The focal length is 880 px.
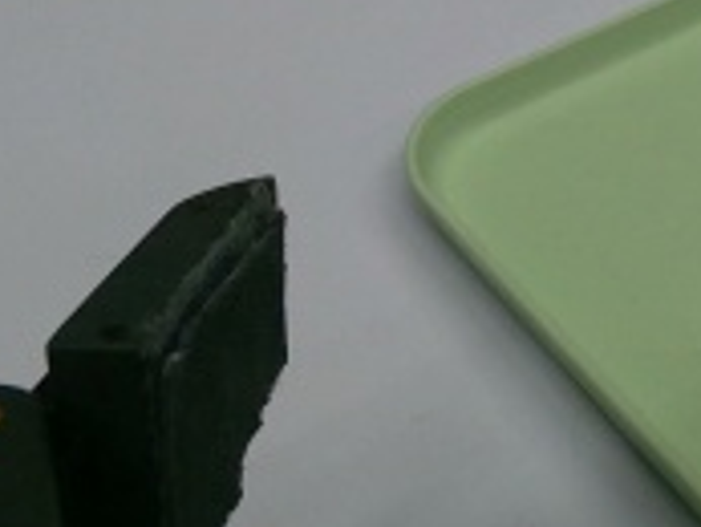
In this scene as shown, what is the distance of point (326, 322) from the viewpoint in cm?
22.0

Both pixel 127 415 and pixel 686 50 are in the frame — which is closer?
pixel 127 415

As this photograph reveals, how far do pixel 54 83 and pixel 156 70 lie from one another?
0.04 meters

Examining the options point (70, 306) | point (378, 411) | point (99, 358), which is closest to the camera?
point (99, 358)

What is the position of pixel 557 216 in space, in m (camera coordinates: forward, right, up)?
(0.226, 0.055, 0.012)

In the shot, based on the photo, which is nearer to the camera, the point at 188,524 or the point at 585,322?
the point at 188,524

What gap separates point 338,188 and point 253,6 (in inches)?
4.69

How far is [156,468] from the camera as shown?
0.245 ft

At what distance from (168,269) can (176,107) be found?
22.5 centimetres

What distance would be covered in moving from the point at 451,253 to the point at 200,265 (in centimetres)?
14.9

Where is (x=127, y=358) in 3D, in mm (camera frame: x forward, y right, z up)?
(72, -17, -7)

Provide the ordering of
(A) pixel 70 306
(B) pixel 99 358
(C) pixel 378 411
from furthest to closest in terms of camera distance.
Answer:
(A) pixel 70 306 > (C) pixel 378 411 > (B) pixel 99 358

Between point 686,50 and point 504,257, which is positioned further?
point 686,50

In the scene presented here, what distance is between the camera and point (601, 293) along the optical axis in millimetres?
205

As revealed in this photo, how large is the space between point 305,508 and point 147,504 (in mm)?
115

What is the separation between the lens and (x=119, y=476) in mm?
76

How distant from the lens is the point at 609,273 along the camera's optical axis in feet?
0.69

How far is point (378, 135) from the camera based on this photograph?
269 millimetres

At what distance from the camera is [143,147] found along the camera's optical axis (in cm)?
28.6

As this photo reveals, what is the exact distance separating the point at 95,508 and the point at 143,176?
0.21 metres

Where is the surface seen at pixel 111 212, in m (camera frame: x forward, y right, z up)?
(0.266, -0.068, 0.015)

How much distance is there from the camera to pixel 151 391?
73 mm

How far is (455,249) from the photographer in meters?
0.23
